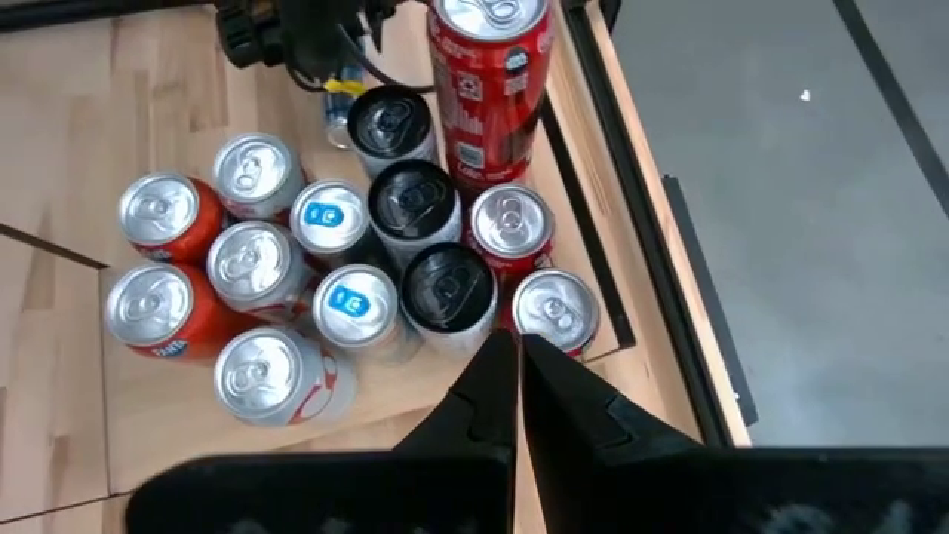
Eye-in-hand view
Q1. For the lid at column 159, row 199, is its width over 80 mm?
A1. nope

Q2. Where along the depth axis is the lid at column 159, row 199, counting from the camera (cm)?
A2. ~32.4 cm

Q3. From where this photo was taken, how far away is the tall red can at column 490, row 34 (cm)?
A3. ~21.9 cm

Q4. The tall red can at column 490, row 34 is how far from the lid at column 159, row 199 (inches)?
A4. ~10.0 in

